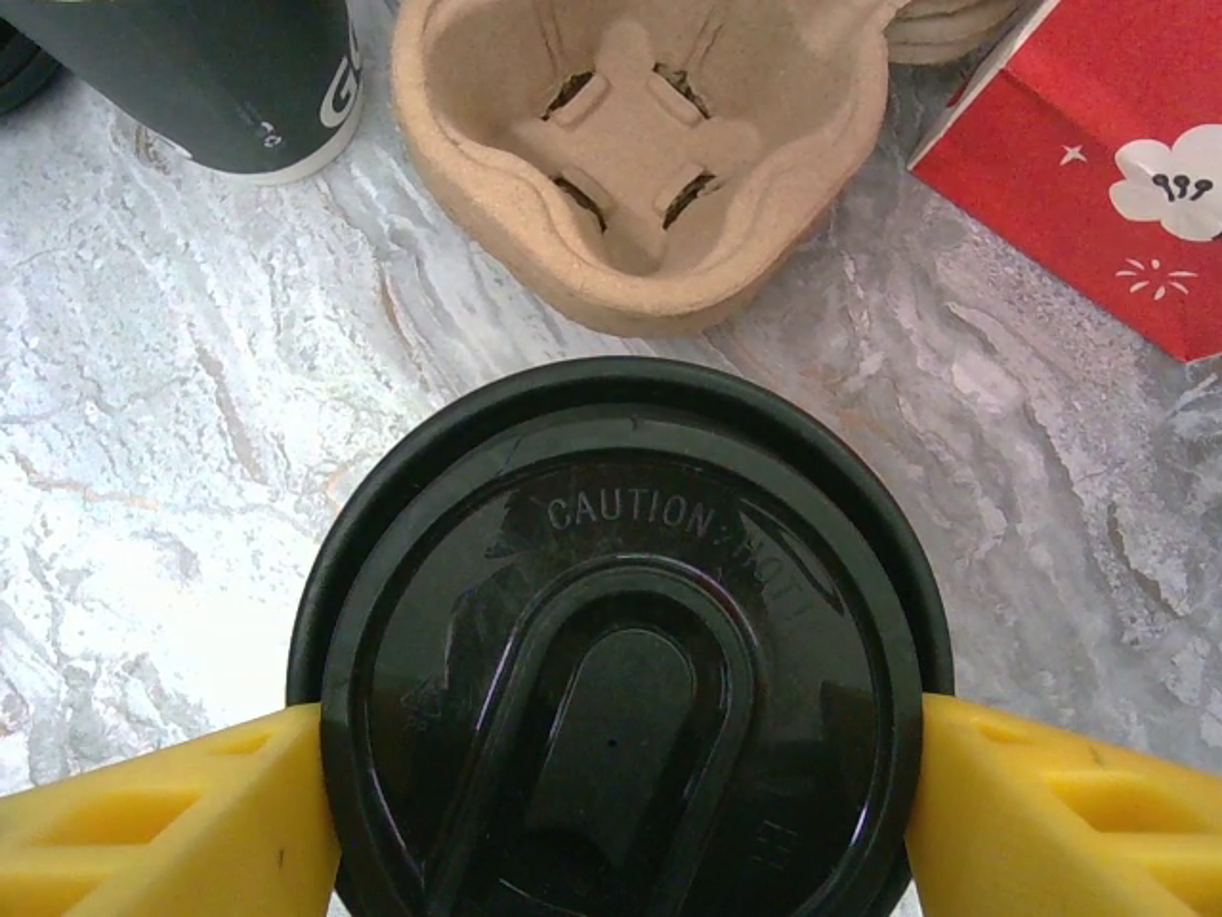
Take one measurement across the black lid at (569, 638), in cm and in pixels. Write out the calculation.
Actual size ~ 8.2 cm
Endpoints: (294, 638), (946, 638)
Apparent size = 946 - 294 = 652 px
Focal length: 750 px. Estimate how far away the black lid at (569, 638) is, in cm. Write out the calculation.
Distance from the camera = focal length * actual size / apparent size = 750 * 8.2 / 652 = 9.4 cm
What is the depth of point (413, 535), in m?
0.088
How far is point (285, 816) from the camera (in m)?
0.077
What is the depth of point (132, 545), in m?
0.217
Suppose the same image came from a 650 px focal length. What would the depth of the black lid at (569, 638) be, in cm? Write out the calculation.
Distance from the camera = focal length * actual size / apparent size = 650 * 8.2 / 652 = 8.2 cm
